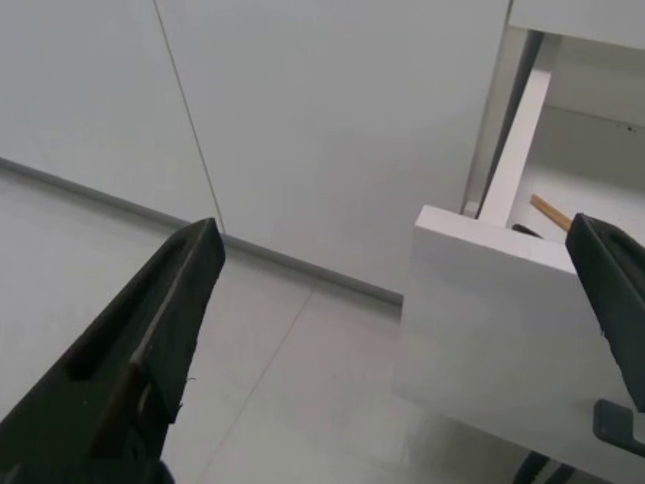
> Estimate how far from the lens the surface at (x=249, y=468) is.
I'd say 63.2 centimeters.
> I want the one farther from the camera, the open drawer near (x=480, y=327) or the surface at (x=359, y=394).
Looks like the surface at (x=359, y=394).
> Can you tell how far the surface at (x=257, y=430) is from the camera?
66.8 centimeters from the camera.
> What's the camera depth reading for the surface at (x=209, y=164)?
Approximately 67.5 centimeters.
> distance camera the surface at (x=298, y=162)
The camera is 59.6 centimeters from the surface at (x=298, y=162).
